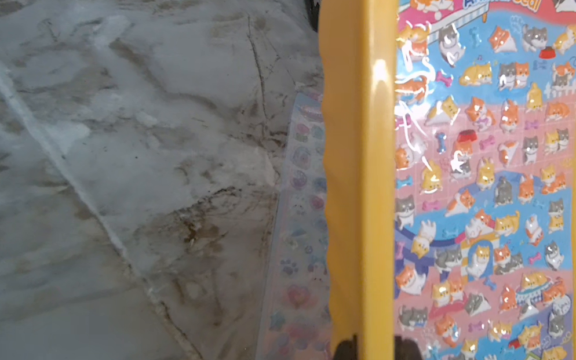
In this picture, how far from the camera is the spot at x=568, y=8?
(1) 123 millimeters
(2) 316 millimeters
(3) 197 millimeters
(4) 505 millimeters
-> 1
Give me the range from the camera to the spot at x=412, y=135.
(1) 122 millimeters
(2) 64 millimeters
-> 1
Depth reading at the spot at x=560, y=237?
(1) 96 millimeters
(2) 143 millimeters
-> 2
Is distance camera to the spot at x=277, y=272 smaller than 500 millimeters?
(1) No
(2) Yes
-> 2
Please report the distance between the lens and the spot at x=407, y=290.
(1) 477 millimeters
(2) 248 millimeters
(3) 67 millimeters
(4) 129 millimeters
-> 4
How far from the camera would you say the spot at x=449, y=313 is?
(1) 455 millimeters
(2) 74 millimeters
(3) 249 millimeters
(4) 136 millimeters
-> 4
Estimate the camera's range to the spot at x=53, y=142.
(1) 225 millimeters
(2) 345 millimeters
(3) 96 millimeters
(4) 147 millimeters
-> 1
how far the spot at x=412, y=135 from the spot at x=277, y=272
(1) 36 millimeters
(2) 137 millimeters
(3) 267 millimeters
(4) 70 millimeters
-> 2
